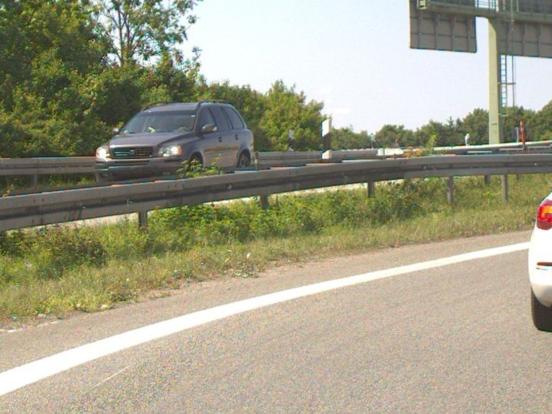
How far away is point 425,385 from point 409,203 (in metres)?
18.5

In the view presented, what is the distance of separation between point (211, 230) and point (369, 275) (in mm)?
4936

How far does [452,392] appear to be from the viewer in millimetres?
13114

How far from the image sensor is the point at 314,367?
14.3 meters

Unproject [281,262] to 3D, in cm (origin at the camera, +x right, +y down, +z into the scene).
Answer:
(6, 56, 2375)

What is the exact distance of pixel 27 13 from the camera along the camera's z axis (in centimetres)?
5537

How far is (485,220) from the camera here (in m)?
30.9

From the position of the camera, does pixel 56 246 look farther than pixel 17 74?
No

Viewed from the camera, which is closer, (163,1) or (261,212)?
(261,212)

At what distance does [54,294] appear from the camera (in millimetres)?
18501

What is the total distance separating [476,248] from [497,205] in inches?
312

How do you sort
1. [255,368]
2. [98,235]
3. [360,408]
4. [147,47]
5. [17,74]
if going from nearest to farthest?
1. [360,408]
2. [255,368]
3. [98,235]
4. [17,74]
5. [147,47]

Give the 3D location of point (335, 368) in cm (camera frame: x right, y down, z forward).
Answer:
(36, 98, 1413)

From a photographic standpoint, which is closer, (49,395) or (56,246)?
(49,395)

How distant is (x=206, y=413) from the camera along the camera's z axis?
11.9m

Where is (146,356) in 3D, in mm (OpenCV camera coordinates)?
(-824, 947, 14674)

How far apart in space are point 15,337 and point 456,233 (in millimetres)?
13747

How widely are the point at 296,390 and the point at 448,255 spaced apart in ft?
40.1

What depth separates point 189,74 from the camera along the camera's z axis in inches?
2248

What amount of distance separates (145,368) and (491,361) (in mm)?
2322

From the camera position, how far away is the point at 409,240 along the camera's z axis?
2698 centimetres

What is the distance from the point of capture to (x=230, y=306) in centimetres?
1837

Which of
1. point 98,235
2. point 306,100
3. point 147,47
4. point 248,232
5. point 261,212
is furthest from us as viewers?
point 306,100
